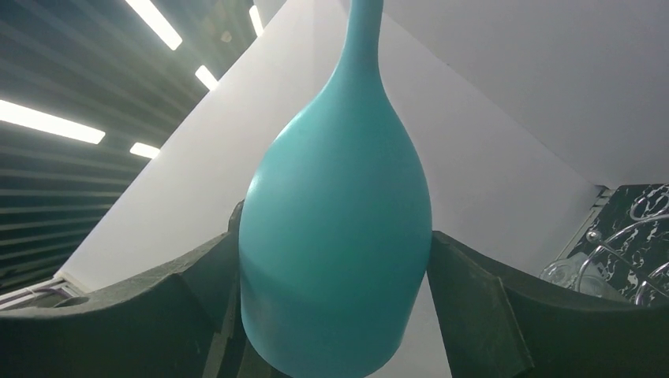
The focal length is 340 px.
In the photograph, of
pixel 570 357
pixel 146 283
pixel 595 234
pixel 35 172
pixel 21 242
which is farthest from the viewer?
pixel 21 242

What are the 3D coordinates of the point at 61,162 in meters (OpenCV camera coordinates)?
(-2.011, -0.220, 2.481)

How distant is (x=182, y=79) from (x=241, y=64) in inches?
95.86

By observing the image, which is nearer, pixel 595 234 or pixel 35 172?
pixel 595 234

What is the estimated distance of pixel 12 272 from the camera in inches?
109.94

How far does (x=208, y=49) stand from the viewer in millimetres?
2977

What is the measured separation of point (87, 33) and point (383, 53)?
80.30 inches

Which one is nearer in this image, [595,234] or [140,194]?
[595,234]

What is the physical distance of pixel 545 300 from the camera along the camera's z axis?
0.075 m

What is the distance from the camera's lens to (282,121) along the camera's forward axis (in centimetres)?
88.3

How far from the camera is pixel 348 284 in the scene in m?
0.116

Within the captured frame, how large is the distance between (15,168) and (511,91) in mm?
2878

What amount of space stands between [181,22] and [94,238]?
2252 mm

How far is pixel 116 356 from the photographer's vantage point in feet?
0.227

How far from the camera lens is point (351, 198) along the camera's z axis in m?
0.110

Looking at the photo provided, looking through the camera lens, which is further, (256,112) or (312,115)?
(256,112)

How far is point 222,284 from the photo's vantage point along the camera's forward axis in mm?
121

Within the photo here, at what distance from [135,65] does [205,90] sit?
92.8 cm

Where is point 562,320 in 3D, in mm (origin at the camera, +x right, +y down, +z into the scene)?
(47, 26, 70)

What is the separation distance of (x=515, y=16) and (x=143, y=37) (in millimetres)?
2521

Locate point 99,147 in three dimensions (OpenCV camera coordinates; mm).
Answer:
(-1881, -358, 2698)

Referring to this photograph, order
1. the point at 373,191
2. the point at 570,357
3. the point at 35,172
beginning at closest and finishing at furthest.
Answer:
the point at 570,357, the point at 373,191, the point at 35,172

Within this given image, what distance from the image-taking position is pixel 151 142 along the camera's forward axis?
3188 mm
